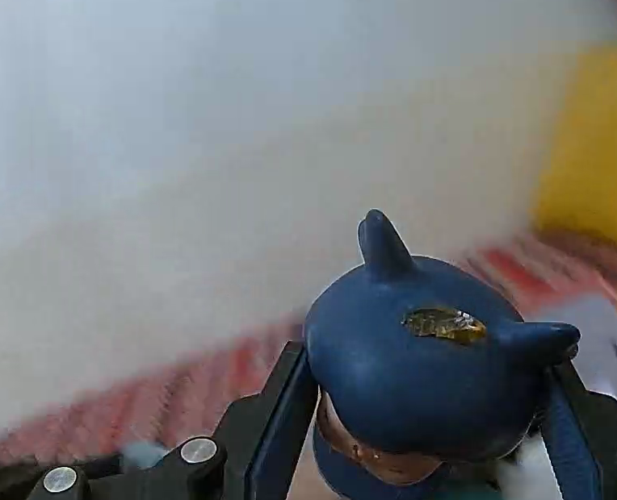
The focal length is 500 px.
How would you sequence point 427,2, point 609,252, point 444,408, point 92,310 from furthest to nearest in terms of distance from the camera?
point 92,310 > point 427,2 > point 609,252 > point 444,408

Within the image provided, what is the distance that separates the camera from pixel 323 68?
2.537 feet

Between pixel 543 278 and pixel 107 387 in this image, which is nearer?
pixel 543 278

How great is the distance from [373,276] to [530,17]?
0.848 meters

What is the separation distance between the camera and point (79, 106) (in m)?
0.777

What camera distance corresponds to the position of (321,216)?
32.98 inches

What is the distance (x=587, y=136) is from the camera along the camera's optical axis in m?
0.701

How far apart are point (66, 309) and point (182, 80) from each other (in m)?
0.473

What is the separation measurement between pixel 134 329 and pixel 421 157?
603 mm

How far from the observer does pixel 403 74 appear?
77.7 cm

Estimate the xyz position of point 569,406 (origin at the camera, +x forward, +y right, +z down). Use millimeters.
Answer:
(80, 47, 30)

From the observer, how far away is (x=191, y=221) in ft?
2.739

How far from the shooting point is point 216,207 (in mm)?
830

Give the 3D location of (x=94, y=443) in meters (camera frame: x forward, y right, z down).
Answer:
(0.698, -0.354, 0.300)

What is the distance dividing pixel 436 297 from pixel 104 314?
0.887 meters

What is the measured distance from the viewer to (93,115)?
783 mm

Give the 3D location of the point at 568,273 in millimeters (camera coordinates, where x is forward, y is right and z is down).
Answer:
(628, 359, 37)

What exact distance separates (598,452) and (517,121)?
83.8 cm

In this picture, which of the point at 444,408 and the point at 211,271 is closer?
the point at 444,408

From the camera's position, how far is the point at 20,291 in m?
0.863

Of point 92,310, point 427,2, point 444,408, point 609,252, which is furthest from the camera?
point 92,310

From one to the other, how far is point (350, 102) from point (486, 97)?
23.7cm

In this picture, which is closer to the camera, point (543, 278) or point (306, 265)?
point (543, 278)
